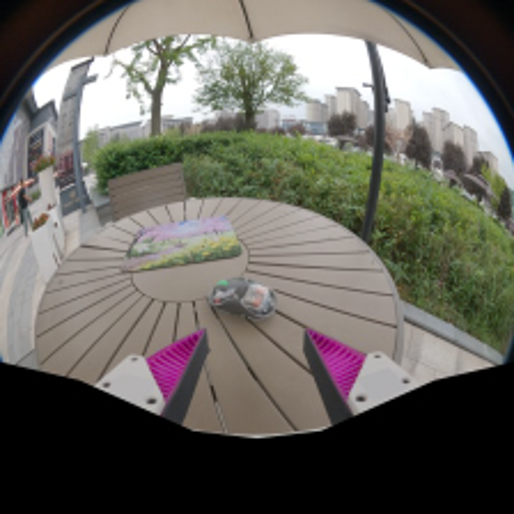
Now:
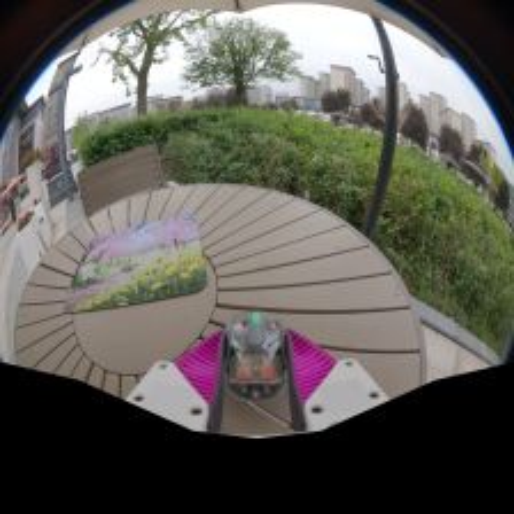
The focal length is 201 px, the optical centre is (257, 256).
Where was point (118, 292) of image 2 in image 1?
[174, 257]
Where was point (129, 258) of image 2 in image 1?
[179, 239]
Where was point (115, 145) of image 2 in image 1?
[132, 162]
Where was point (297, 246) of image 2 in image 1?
[301, 235]
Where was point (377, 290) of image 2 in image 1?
[358, 260]
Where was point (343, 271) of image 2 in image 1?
[333, 249]
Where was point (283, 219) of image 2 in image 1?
[291, 220]
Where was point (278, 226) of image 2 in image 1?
[288, 224]
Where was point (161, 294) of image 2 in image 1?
[210, 257]
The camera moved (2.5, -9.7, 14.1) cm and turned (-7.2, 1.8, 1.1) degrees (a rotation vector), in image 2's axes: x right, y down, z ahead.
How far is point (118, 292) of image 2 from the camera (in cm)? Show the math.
Match in image 1: (174, 257)
Lens distortion: too large to triangulate
Depth by eye ≈ 24.6 cm
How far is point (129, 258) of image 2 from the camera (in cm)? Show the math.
Match in image 1: (179, 239)
Lens distortion: too large to triangulate
Depth by eye ≈ 30.5 cm
